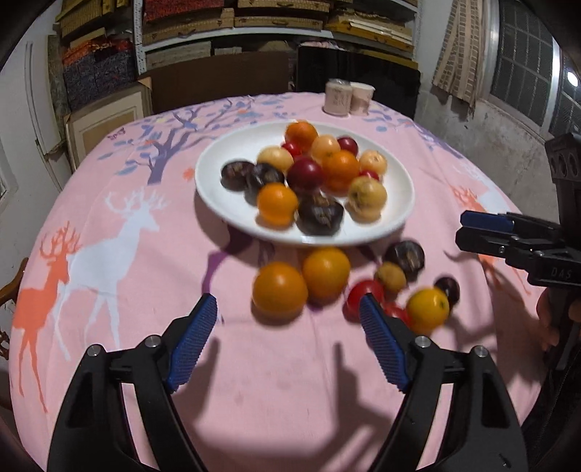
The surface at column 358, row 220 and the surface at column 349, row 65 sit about one hundred thirty-eight centimetres from each other.
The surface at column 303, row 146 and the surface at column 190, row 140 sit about twenty-two centimetres from each other.
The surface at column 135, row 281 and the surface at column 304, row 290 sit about fifteen centimetres from each other.
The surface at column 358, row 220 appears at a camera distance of twenty-two centimetres.
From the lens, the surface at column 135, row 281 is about sixteen centimetres away.
